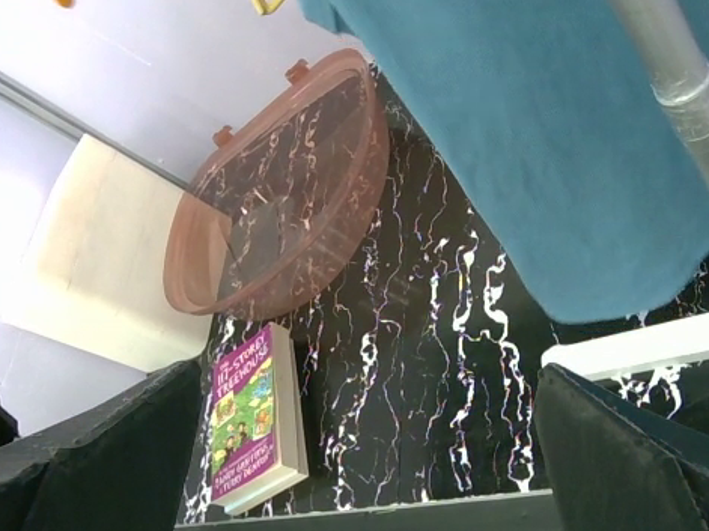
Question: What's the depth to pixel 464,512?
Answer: 517 millimetres

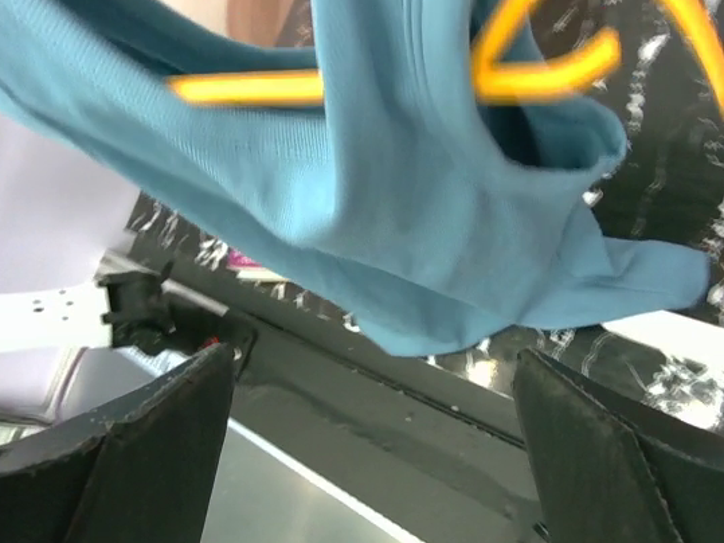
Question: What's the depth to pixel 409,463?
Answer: 511 millimetres

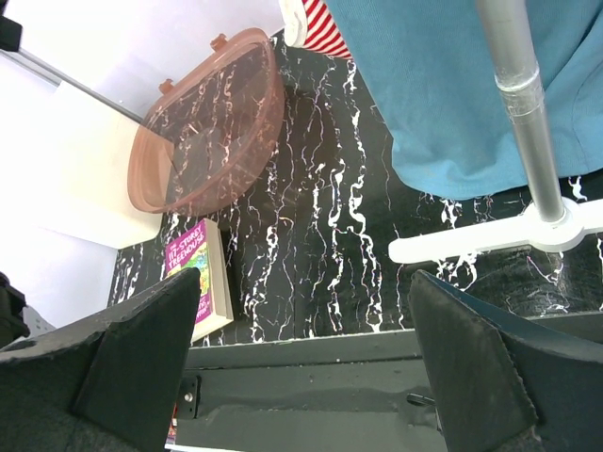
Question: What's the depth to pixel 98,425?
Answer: 78 millimetres

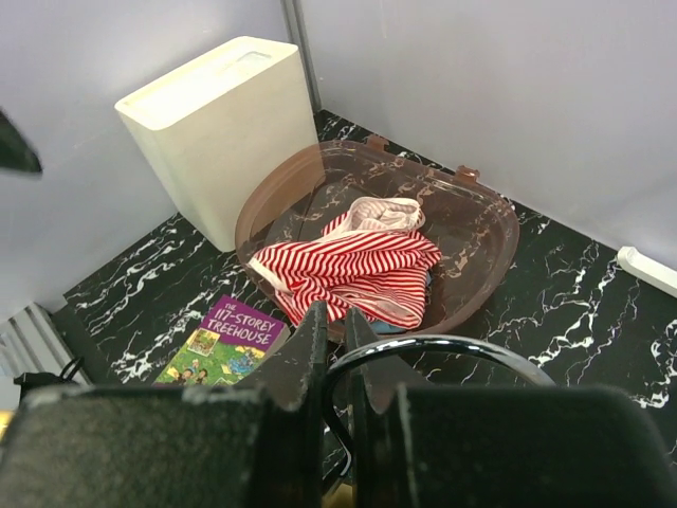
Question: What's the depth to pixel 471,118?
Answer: 725 millimetres

